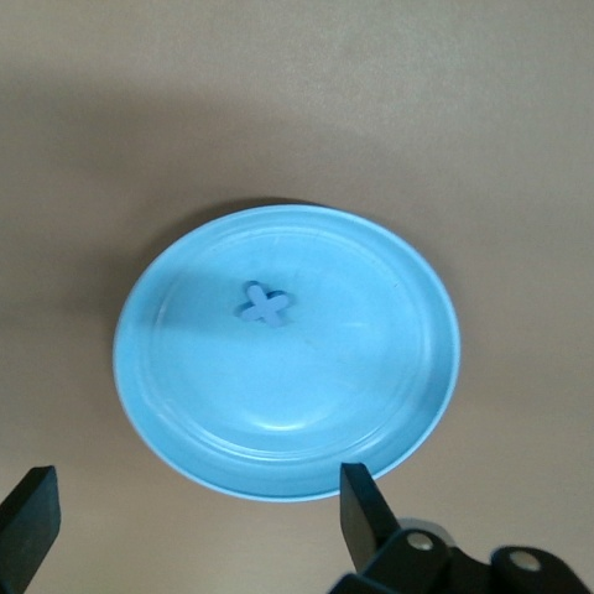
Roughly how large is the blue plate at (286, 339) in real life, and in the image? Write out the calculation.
True span ~ 19.6 cm
Opposite edges: (114, 353), (458, 353)
Span in the image = 458 - 114 = 344 px
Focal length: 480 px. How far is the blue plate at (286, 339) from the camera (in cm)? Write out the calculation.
Distance = focal length * true span / span in the image = 480 * 19.6 / 344 = 27.3 cm
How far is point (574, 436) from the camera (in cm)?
31.7
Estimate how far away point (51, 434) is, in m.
0.330
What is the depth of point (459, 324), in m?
0.289
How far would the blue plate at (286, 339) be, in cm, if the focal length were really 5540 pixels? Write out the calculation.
Distance = focal length * true span / span in the image = 5540 * 19.6 / 344 = 315.7 cm
